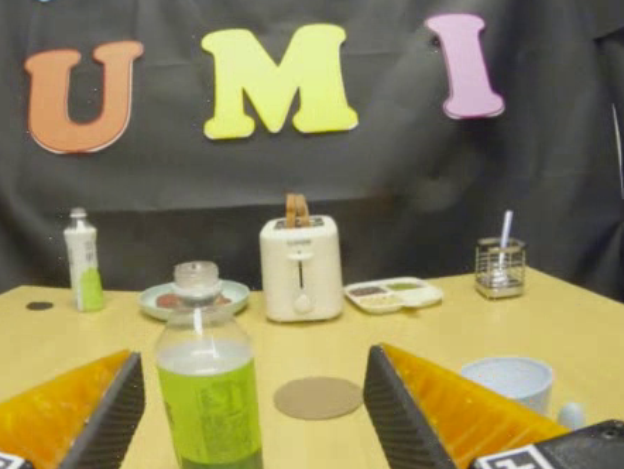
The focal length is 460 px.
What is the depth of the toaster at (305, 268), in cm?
71.0
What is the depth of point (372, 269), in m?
0.936
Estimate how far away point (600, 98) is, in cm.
89.3
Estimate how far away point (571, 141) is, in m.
0.904
